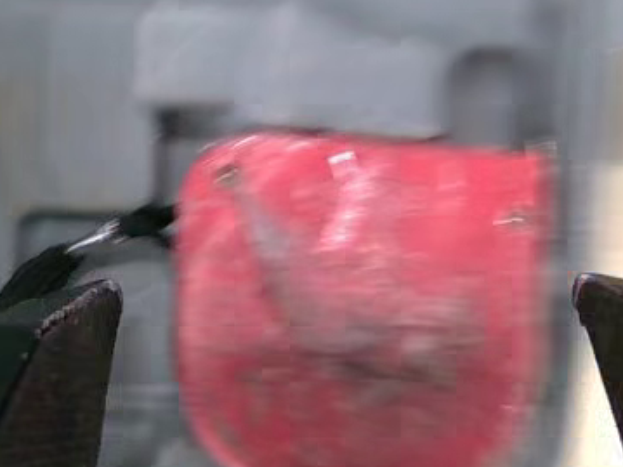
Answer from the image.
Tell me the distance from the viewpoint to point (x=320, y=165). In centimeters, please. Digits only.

10.1

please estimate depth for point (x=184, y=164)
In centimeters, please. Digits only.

11.0

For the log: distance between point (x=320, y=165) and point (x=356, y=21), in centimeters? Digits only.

2.6

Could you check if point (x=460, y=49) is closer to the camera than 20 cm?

Yes

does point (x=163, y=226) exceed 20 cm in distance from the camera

No

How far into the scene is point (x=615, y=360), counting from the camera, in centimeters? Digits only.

9.1

